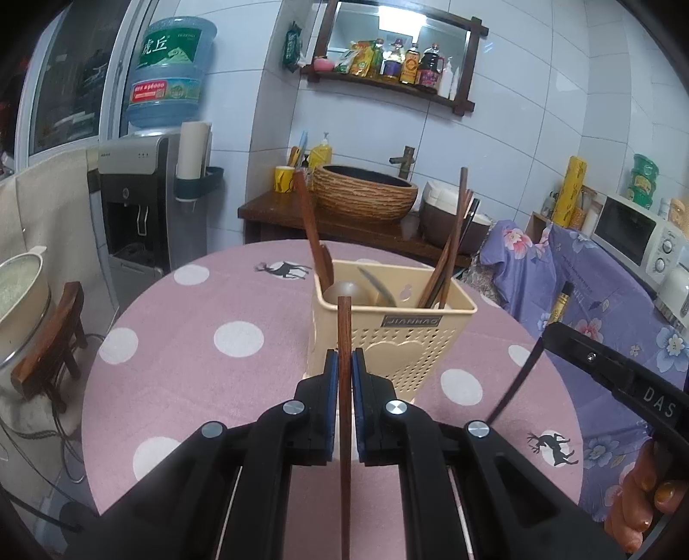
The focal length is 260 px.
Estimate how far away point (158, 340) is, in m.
0.291
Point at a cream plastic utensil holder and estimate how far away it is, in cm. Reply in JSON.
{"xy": [403, 341], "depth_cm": 21.6}
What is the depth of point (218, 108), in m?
0.668
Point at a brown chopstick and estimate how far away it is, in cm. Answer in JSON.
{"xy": [343, 424], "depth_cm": 10.8}
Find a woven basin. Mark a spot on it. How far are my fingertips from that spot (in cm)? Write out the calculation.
Where the fingertips would meet: pixel (344, 358), depth ≈ 13.1 cm
Woven basin: pixel (348, 191), depth ≈ 77.6 cm
Ahead = object depth - fingertip depth = 77.6 - 13.1 = 64.5 cm
Right of the fingertips ≈ 1.0 cm
Down from the fingertips ≈ -33.6 cm
Straight-line distance = √(ahead² + right² + down²) = √(64.5² + 1.0² + (-33.6)²) = 72.7 cm
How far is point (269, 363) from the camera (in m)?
0.314
